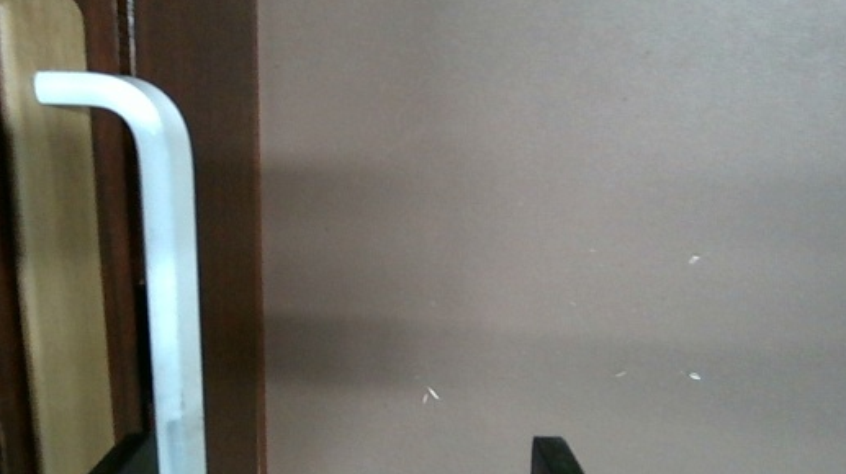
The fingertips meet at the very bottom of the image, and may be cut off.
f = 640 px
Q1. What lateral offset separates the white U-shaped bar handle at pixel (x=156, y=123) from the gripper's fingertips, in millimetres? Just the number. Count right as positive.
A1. -40

